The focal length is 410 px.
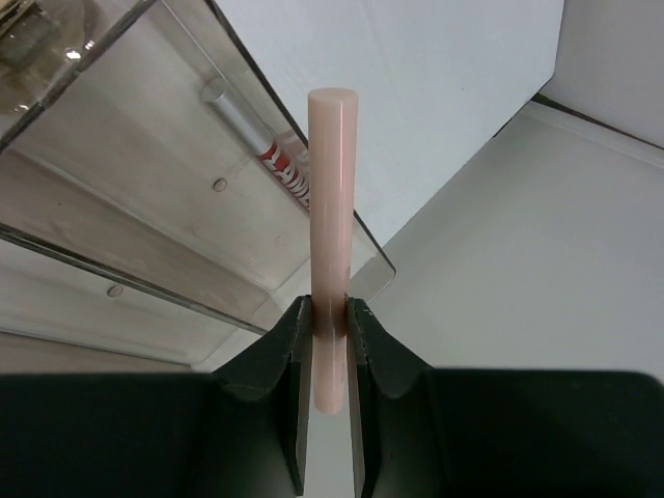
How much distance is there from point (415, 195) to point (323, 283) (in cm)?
24.5

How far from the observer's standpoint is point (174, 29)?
5.89 inches

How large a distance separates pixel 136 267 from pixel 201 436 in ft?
0.636

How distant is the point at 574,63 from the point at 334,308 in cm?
39.7

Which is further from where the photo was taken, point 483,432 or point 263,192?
point 263,192

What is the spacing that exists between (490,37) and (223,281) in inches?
9.71

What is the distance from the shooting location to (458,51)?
0.269m

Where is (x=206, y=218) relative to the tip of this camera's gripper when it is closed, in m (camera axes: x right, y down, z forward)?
(-0.065, -0.036, 0.071)

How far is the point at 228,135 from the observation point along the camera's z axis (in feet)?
0.636

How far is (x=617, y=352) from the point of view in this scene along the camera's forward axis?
35.2cm

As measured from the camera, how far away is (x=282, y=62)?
0.191m

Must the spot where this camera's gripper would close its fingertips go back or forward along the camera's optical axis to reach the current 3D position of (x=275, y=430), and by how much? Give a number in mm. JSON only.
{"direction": "back", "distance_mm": 93}

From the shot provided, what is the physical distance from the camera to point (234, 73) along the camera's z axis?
0.168m

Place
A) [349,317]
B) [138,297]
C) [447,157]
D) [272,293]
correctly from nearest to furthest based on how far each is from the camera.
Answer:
1. [349,317]
2. [138,297]
3. [272,293]
4. [447,157]

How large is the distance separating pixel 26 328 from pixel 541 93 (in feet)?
1.621

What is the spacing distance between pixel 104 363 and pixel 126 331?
26 mm

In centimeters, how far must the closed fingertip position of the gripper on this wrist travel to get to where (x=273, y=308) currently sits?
18.0

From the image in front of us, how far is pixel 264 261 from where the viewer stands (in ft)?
0.909

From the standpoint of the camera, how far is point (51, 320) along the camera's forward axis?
198 millimetres

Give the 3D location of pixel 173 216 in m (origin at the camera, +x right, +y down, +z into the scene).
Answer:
(-0.078, -0.016, 0.205)

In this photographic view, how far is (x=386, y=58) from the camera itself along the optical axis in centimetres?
23.2

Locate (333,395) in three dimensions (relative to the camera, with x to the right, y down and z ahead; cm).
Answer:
(0.2, 5.6, 15.5)

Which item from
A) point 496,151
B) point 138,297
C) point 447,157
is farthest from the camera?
point 496,151

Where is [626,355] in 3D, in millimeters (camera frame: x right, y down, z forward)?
(257, 93, 349)

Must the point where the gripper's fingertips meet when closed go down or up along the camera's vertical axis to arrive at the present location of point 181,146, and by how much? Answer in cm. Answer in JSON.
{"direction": "up", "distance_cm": 6.6}

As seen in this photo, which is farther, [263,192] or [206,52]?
[263,192]

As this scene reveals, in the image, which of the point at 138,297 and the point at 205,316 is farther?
the point at 205,316
